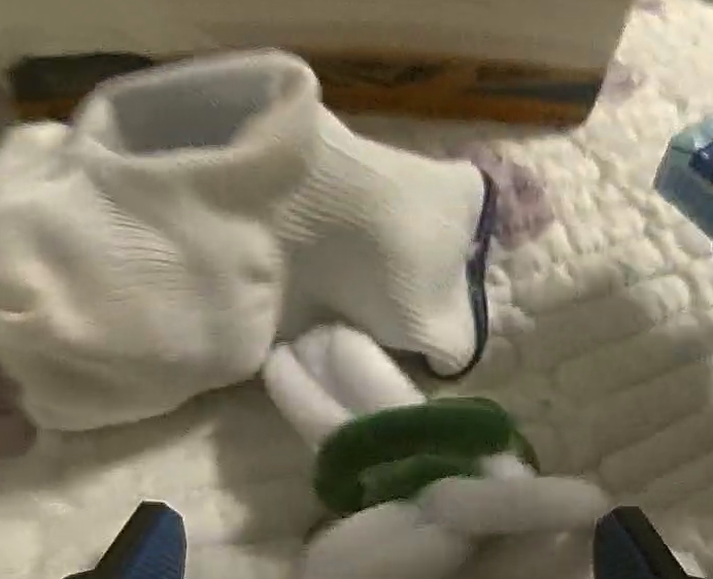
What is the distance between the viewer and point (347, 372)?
127 mm

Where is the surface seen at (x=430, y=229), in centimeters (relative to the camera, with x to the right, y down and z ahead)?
(1.5, -1.2, 12.8)

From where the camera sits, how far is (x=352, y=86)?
0.195m

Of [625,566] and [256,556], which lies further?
[256,556]

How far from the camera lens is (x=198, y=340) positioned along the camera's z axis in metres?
0.106

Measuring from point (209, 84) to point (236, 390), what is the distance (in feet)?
0.212

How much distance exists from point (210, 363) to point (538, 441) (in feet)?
0.264

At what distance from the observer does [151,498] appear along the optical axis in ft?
0.392

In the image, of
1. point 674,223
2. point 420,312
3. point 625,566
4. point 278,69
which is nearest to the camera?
point 625,566

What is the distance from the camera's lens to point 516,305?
0.167 meters

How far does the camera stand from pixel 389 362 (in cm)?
13.1

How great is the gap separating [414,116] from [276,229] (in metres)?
0.113

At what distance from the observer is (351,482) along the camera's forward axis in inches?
4.47

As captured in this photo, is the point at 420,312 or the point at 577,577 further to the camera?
the point at 420,312

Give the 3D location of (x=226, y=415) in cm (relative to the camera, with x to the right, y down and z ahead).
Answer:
(-2.8, 2.7, 13.3)

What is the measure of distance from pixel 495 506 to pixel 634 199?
13.7 centimetres

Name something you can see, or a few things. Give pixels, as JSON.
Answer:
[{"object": "green band", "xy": [423, 479]}]

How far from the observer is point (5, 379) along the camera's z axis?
0.129 m
